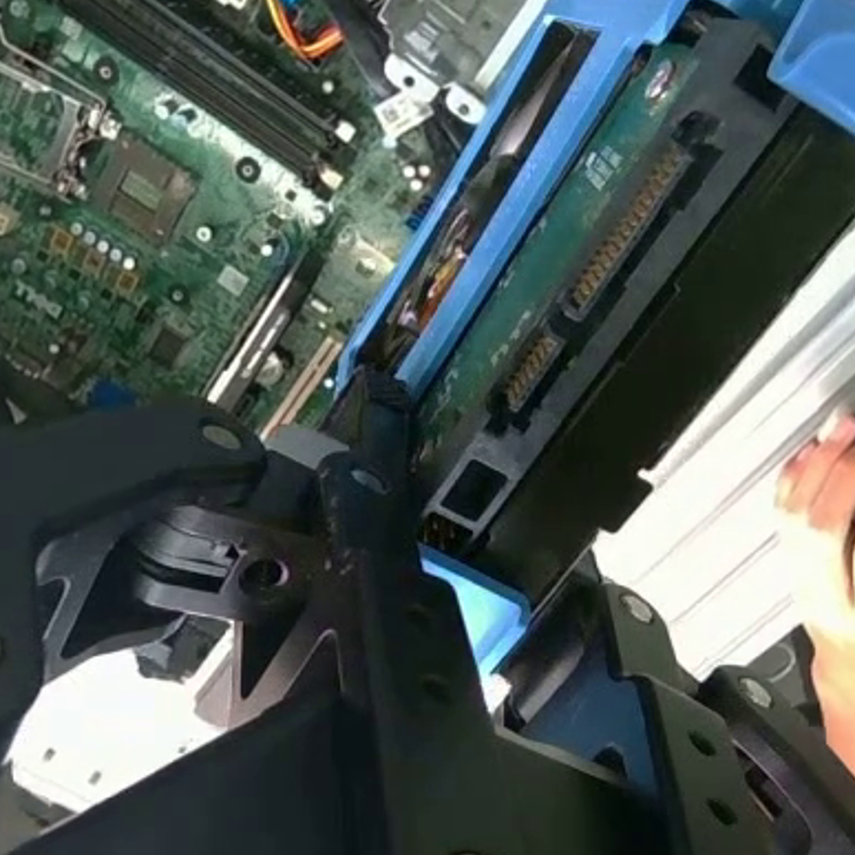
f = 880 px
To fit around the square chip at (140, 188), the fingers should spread 3.9 cm.
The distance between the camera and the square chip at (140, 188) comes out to 41.9 cm.
